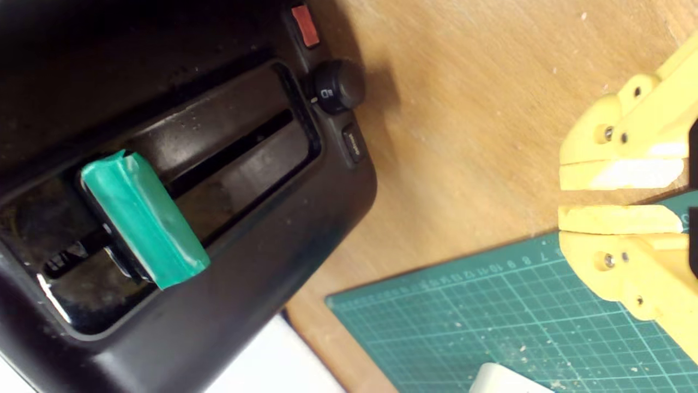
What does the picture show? A black toaster with a teal-covered lever sits on a wooden surface beside a green cutting mat, with yellow gripper fingers at the right.
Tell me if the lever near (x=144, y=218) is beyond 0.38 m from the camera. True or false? False
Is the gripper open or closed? The gripper is nearly closed, with just a small gap between its fingers.
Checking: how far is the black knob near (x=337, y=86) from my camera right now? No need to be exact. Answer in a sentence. Its depth is about 0.27 m.
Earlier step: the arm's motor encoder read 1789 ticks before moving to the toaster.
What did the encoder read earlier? 1789 ticks
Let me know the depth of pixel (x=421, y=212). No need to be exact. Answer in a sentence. It's about 0.38 m away.
